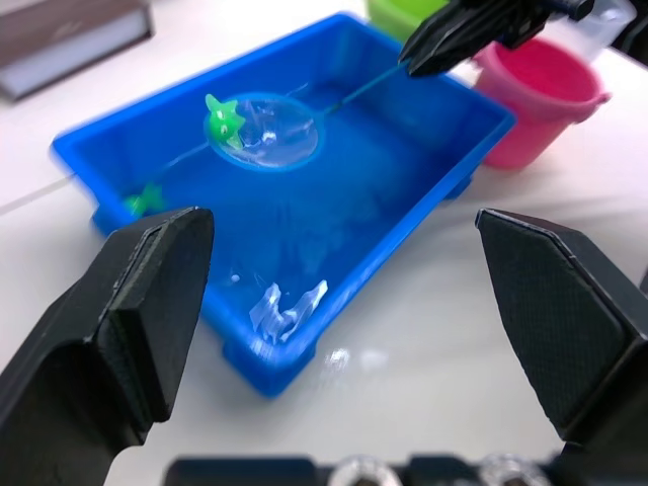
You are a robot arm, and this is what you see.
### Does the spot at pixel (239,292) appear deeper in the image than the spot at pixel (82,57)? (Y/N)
N.

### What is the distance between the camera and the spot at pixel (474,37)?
9.9 in.

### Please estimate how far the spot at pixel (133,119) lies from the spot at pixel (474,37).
8.9 in.

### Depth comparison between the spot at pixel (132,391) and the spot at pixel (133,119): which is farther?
The spot at pixel (133,119).

